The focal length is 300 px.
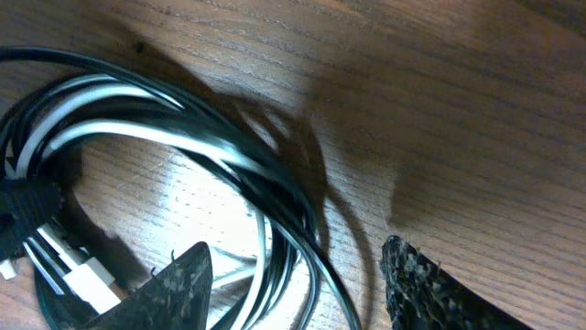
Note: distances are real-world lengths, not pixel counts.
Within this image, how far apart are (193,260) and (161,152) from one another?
0.152 ft

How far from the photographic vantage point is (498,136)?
0.09 meters

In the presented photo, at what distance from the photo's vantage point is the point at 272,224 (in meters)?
0.10

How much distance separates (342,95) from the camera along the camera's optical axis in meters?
0.10

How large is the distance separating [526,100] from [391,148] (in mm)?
41

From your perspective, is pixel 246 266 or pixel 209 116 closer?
pixel 209 116

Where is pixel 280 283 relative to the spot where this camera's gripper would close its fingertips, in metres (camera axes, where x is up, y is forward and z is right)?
(-0.012, 0.022, -0.004)

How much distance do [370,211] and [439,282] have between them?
41 mm

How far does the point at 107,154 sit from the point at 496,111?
5.45 inches

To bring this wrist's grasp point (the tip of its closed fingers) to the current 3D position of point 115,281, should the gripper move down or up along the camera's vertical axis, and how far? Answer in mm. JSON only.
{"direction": "down", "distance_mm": 19}

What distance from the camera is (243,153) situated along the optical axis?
9.7 centimetres

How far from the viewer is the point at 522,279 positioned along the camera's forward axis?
0.11m

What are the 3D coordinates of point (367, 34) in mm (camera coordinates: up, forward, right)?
(39, 90, 23)

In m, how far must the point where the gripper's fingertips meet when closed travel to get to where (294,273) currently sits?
0.03

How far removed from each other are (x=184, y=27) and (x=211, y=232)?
2.99 inches

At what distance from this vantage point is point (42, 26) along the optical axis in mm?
105

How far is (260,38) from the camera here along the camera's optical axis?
3.74 inches

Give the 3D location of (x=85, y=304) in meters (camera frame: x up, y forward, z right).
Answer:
(-0.062, 0.129, -0.090)

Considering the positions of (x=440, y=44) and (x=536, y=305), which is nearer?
(x=440, y=44)

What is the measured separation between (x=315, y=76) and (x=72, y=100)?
0.281 ft

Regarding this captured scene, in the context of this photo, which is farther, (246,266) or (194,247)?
(246,266)

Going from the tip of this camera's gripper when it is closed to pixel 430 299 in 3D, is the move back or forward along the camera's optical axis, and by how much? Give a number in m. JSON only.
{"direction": "back", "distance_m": 0.026}

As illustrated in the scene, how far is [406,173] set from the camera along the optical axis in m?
0.10

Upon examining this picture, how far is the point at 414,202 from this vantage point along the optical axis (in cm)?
10.3

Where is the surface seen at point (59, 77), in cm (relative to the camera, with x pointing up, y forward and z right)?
(3.2, 10.9, -8.6)
